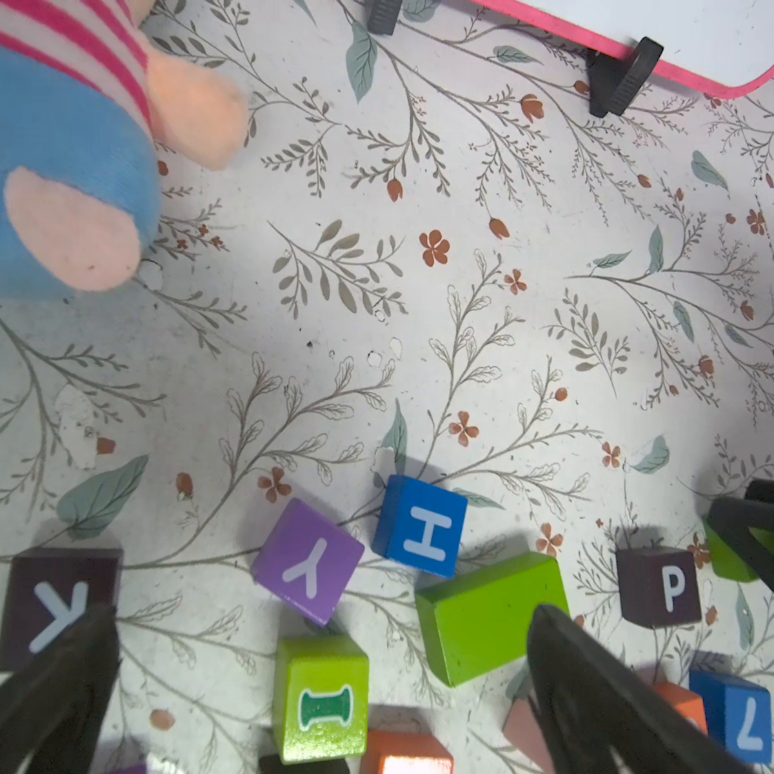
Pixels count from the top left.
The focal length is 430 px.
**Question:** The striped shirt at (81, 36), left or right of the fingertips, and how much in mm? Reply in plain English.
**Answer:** Taken left-right from the claw, the striped shirt at (81, 36) is located 61 millimetres to the left.

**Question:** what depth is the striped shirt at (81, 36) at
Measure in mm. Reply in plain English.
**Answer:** The range from the camera to the striped shirt at (81, 36) is 105 millimetres.

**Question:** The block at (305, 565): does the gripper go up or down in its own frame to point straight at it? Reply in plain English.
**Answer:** In the tool frame, the vertical direction toward the block at (305, 565) is down.

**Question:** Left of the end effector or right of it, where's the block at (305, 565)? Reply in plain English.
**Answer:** Measured against the claw, the block at (305, 565) lies left.

